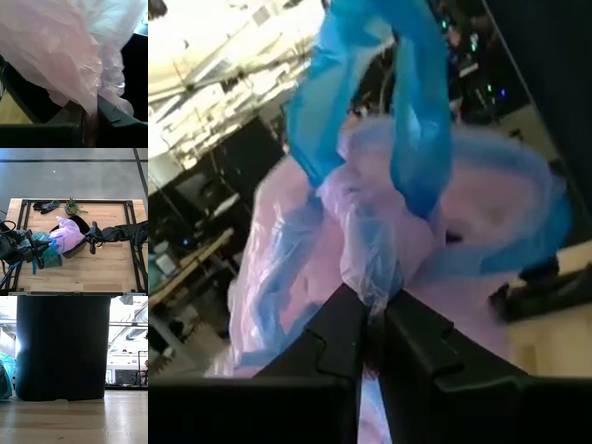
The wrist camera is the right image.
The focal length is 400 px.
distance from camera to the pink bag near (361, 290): 9 centimetres
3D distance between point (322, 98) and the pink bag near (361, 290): 5 centimetres
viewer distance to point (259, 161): 496 centimetres
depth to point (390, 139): 11 centimetres
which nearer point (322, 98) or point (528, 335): Point (322, 98)
